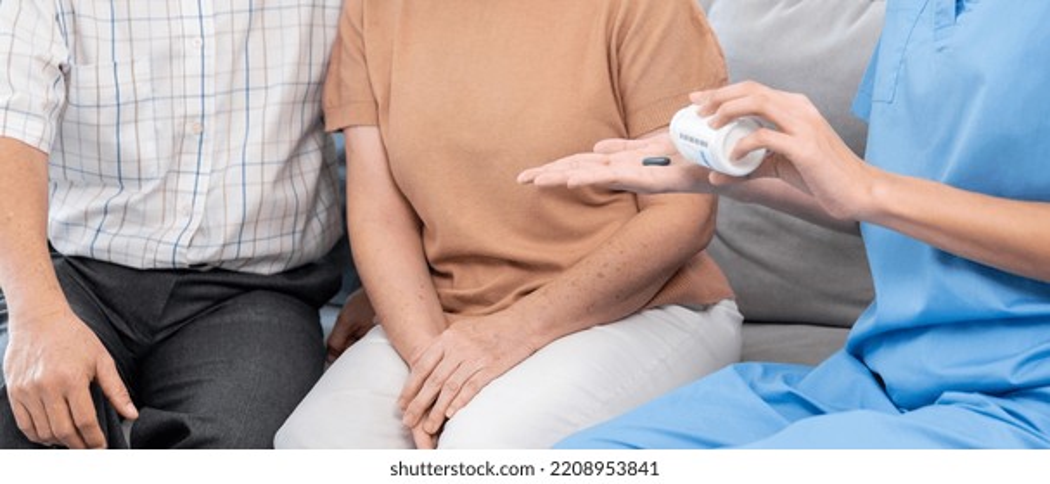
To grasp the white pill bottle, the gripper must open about 0.04 m.
